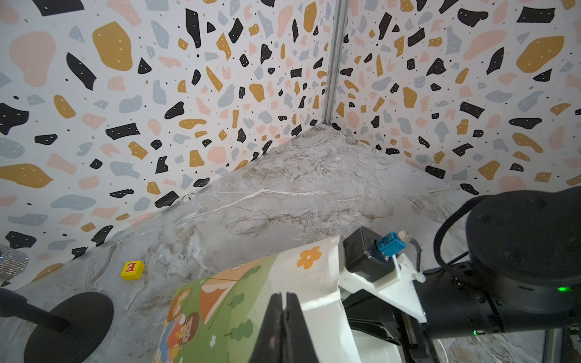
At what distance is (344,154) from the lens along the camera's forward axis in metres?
0.687

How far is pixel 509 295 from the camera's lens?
0.133 m

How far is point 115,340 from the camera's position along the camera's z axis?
33.9cm

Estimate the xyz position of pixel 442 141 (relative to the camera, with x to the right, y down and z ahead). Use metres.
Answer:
(0.476, -0.144, 0.619)

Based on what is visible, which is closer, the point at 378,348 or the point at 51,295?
the point at 378,348

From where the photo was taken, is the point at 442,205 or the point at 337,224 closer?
the point at 337,224

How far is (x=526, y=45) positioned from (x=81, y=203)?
0.992m

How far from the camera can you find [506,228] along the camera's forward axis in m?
0.128

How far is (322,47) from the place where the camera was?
0.674 meters

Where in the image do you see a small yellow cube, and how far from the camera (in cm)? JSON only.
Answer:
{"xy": [132, 270], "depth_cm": 40.2}

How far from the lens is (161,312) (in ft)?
1.202

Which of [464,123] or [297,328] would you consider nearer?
[297,328]

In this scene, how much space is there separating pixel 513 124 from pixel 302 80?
0.574 meters

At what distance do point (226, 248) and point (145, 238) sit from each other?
195mm

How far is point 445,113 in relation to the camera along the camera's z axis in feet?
1.915

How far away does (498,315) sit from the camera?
163 millimetres

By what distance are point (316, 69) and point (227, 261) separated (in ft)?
2.123

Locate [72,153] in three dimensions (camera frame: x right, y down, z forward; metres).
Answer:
(-0.392, -0.067, 0.371)
